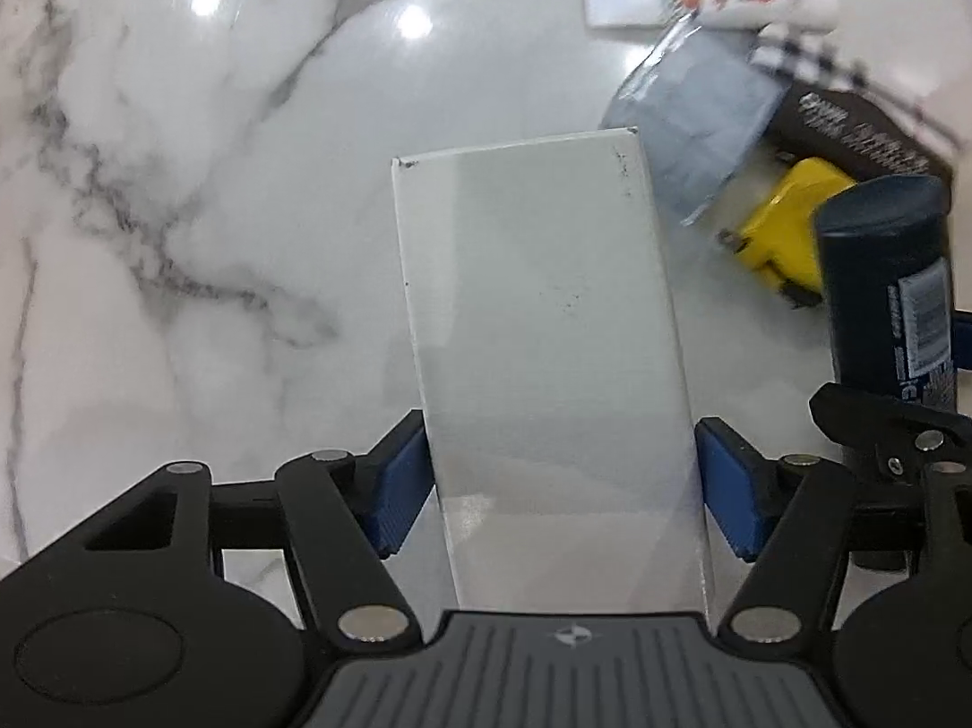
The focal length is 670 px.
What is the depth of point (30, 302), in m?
0.19
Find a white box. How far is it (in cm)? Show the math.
Position in the image: (536, 288)
Endpoints: (423, 405), (681, 365)
Apparent span = sqrt((681 - 423)**2 + (405 - 365)**2) = 261 px
Physical span ~ 5.5 cm
Depth = focal length * physical span / apparent span = 670 * 5.5 / 261 = 14.1 cm
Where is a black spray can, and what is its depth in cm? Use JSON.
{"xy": [880, 232], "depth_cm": 15.0}
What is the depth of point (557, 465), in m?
0.14
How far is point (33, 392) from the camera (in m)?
0.18
